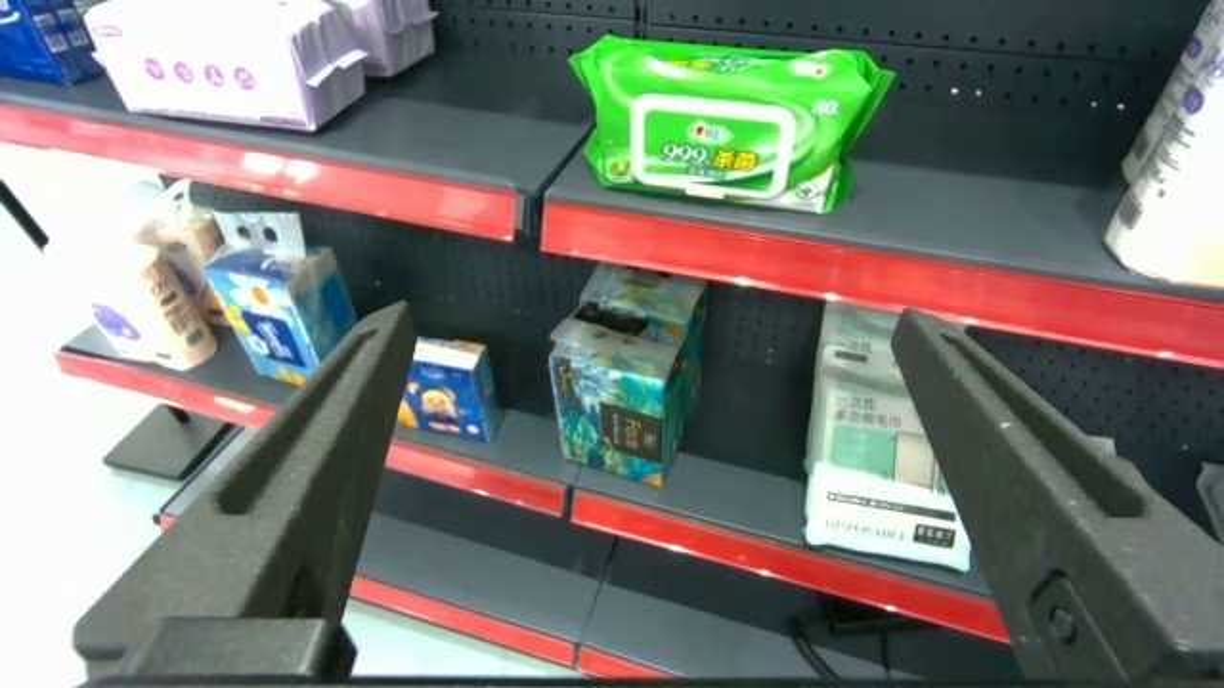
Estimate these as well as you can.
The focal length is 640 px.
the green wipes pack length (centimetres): 18
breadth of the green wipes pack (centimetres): 11
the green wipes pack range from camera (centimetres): 43
